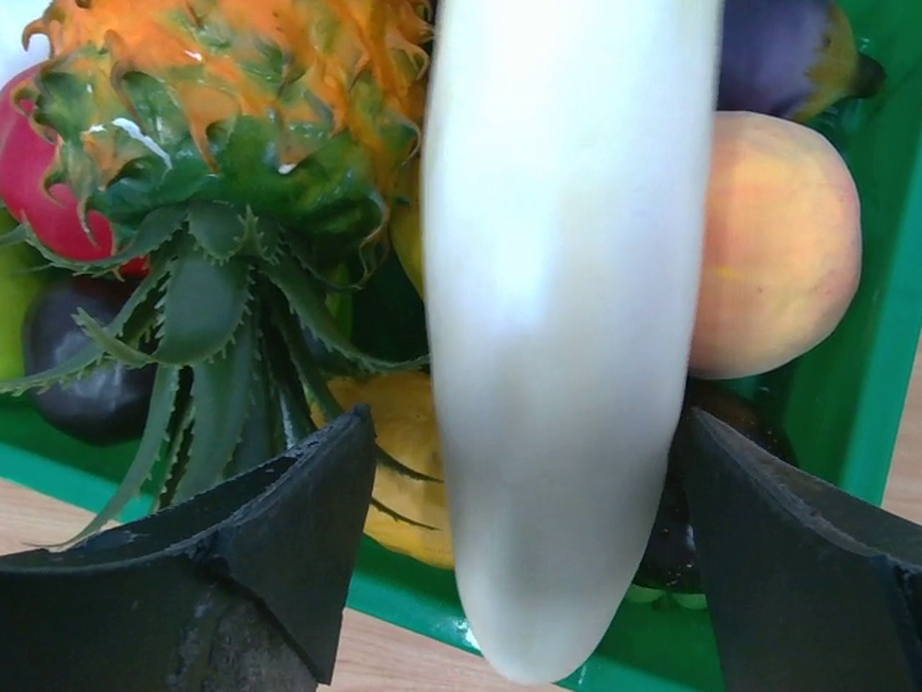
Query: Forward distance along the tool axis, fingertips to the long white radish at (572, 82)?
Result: That'd be 0.024 m.
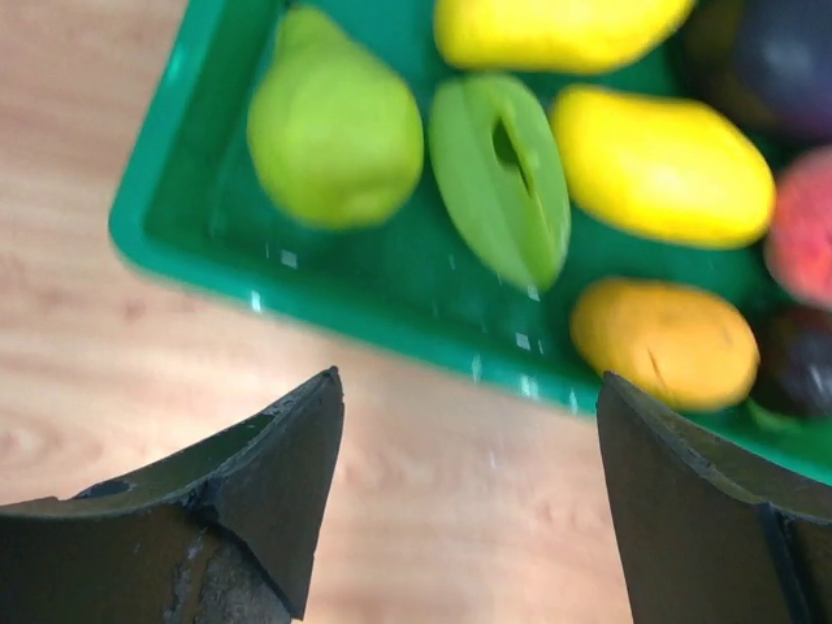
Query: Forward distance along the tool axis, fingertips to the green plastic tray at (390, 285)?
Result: That'd be 0.106 m.
